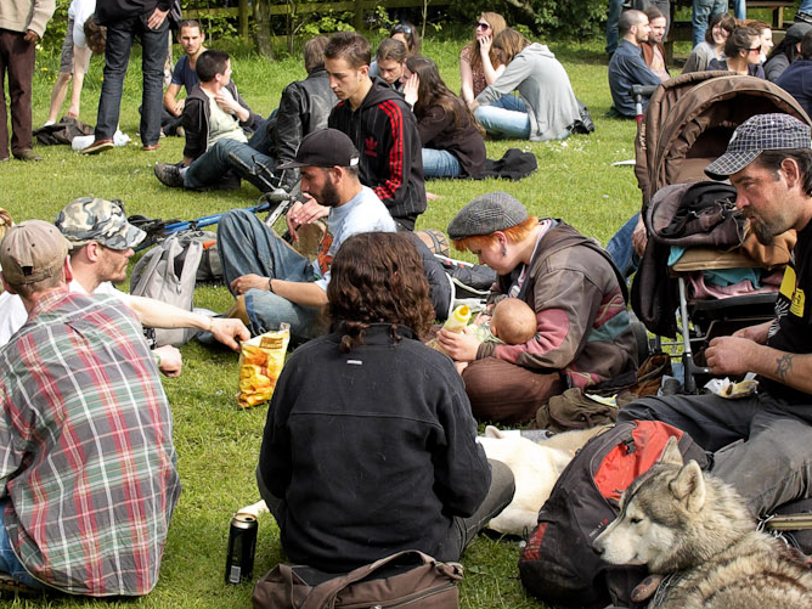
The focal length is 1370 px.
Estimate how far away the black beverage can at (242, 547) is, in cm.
478.1
